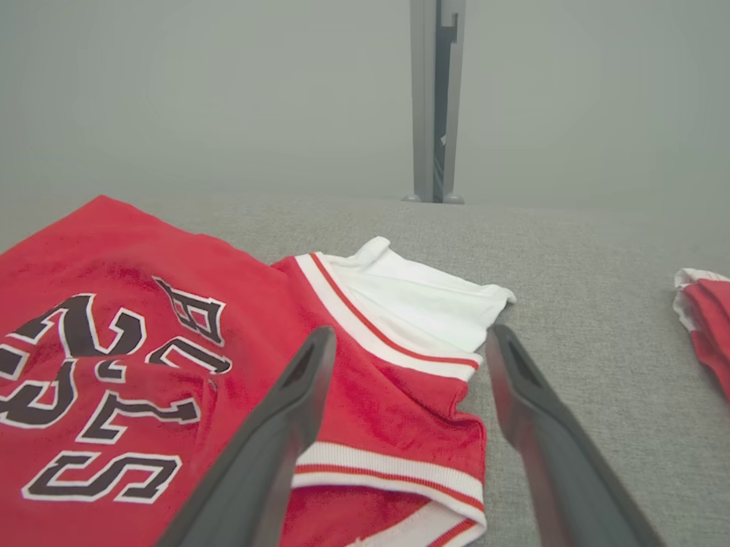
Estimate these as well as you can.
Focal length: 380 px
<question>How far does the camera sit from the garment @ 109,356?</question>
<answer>Roughly 207 millimetres from the viewpoint.</answer>
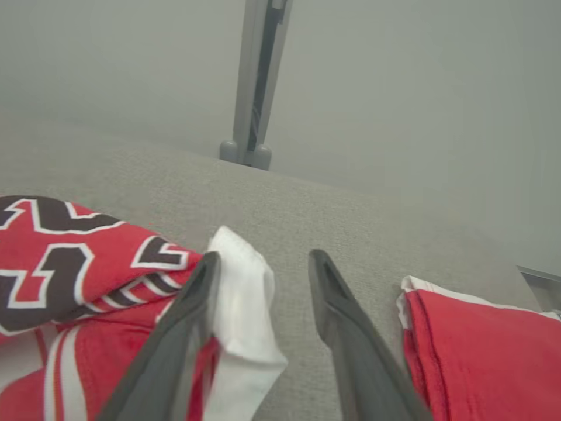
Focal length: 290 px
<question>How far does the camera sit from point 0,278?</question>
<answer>Roughly 106 millimetres from the viewpoint.</answer>
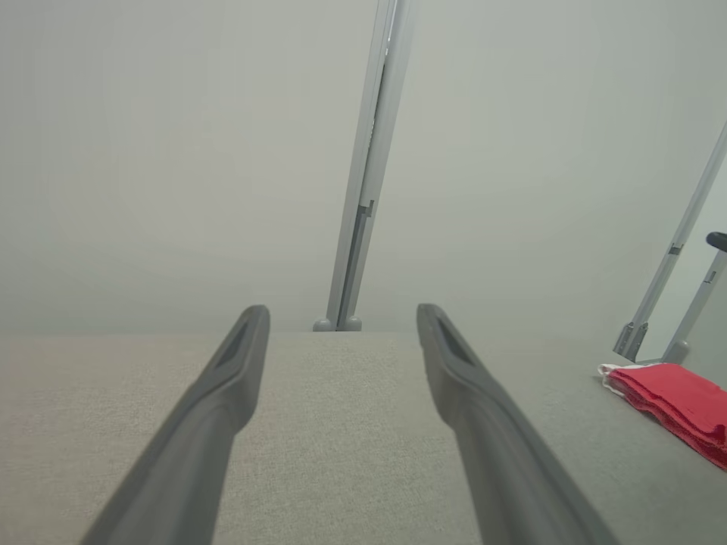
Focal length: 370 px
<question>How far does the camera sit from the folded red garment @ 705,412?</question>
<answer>Roughly 388 millimetres from the viewpoint.</answer>
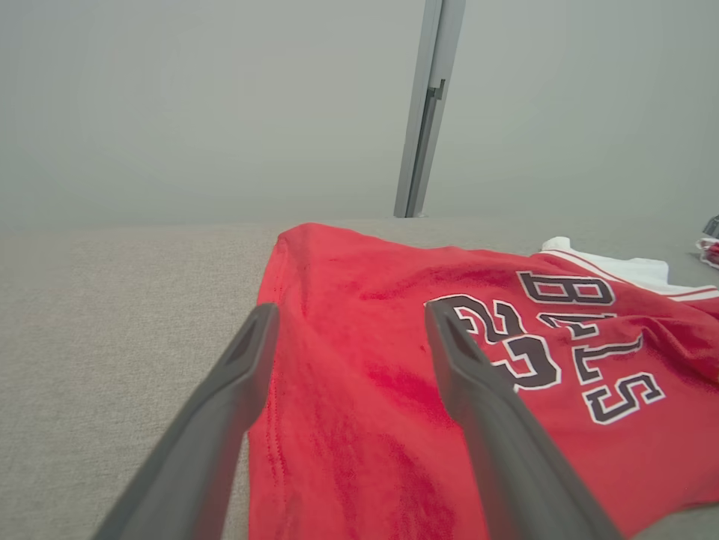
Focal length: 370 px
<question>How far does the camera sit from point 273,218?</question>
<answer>Roughly 713 millimetres from the viewpoint.</answer>
